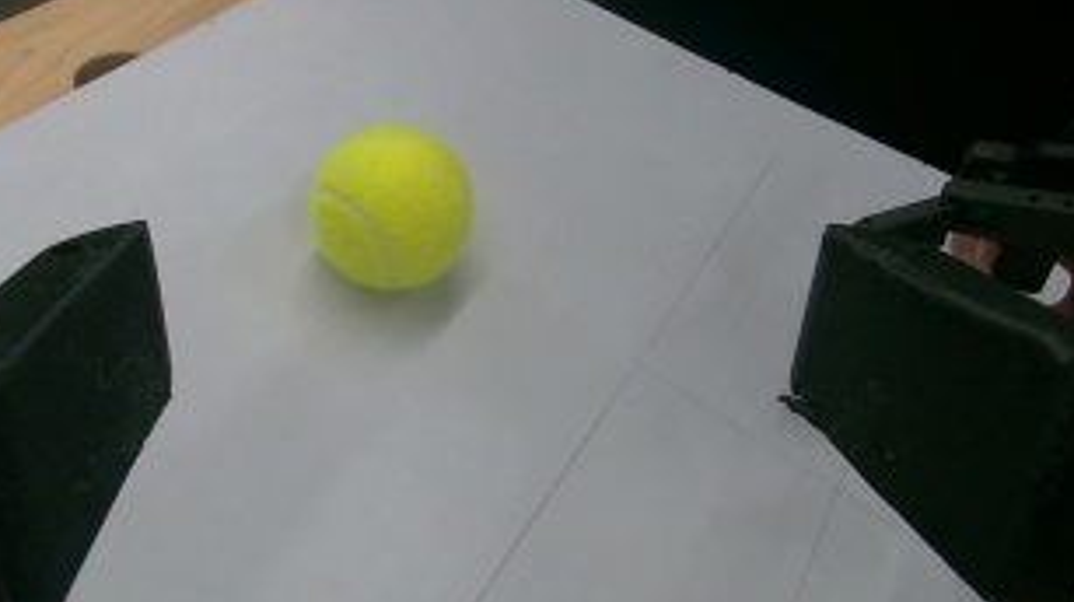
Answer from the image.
| the yellow-green tennis ball width (real) | 6.1 cm |
